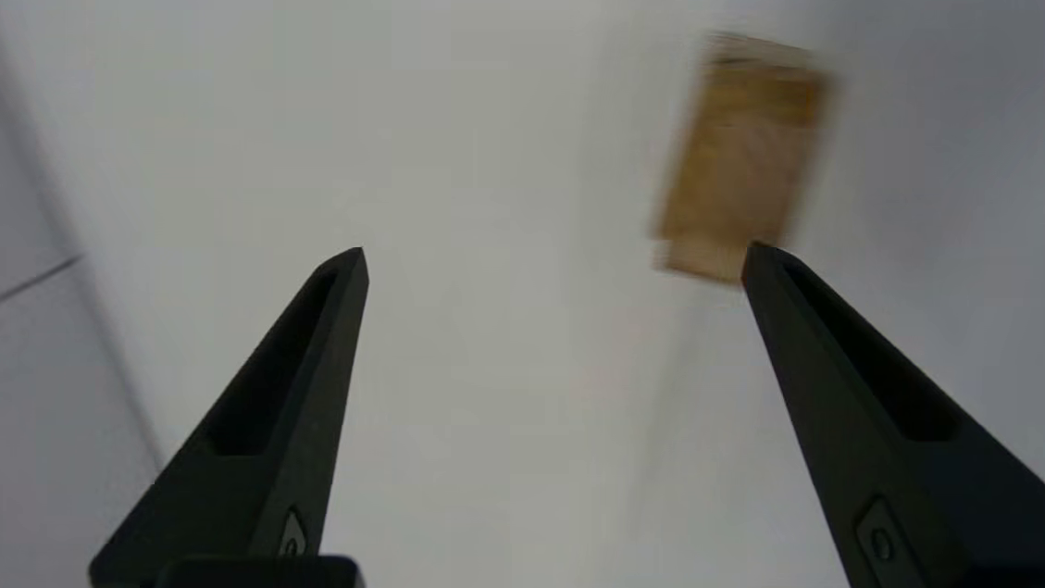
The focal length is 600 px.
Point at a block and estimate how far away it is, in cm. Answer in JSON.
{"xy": [742, 155], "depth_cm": 15.6}
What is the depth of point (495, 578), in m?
0.39
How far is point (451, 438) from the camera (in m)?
0.33
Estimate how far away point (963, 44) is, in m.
0.15
